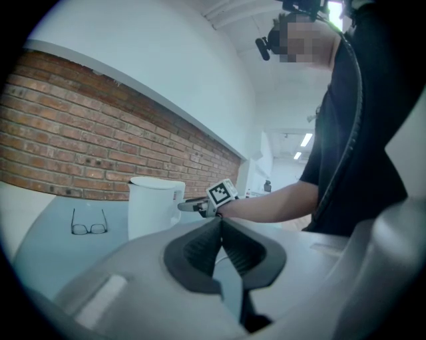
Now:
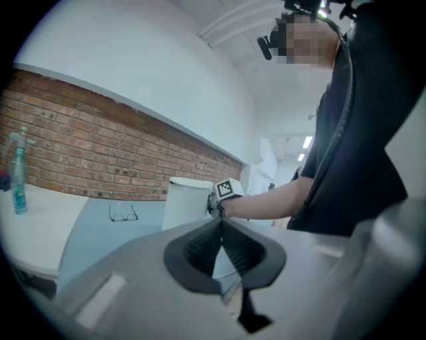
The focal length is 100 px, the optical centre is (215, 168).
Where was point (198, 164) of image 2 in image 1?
[192, 155]
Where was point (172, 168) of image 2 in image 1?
[160, 159]
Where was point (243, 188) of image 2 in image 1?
[241, 187]
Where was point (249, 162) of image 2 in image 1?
[249, 157]
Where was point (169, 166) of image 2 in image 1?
[156, 156]
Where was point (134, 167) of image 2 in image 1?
[110, 156]
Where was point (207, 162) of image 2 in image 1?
[203, 154]
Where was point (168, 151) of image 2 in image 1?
[155, 137]
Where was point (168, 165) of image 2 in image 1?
[155, 155]
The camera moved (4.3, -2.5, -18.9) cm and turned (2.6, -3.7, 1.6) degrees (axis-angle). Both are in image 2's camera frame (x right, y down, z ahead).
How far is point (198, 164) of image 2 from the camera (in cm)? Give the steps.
Match in image 1: (192, 155)
Lens distortion: small
With the camera's turn undone = (192, 155) rotated by (-2.6, 3.7, -1.6) degrees = (199, 160)
Disparity in y = 160 - 164 = -4 px, too small to triangulate
Depth by eye ≈ 114.2 cm
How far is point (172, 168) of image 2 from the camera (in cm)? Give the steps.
Match in image 1: (160, 159)
Lens distortion: small
With the camera's turn undone = (160, 159) rotated by (-2.6, 3.7, -1.6) degrees = (168, 165)
Disparity in x = 168 - 172 = -4 px, too small to triangulate
Depth by eye ≈ 89.5 cm
